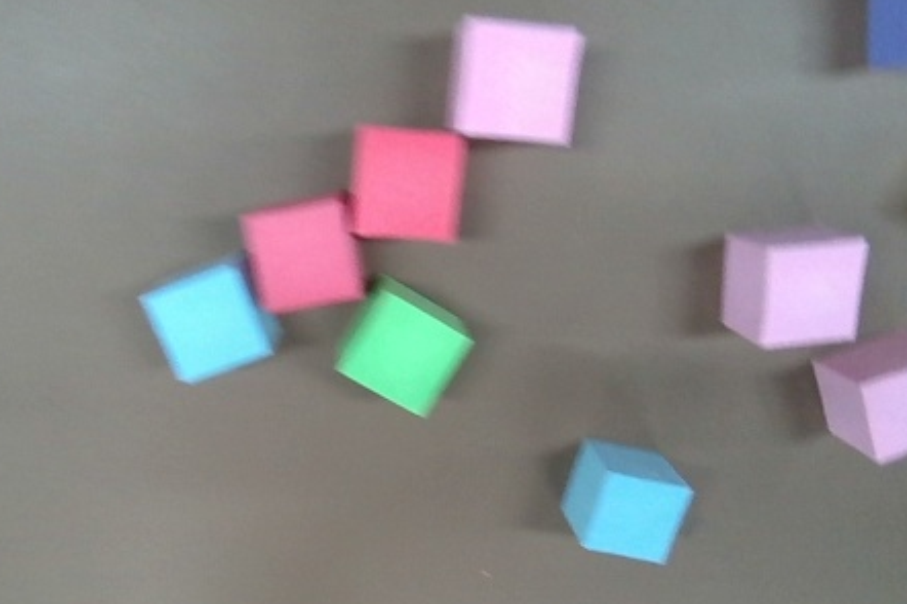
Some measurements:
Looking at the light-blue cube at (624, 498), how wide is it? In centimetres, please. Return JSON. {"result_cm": 8.4}
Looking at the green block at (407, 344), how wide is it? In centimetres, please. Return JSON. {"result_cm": 7.2}
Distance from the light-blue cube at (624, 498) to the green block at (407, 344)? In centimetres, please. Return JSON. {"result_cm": 18.4}
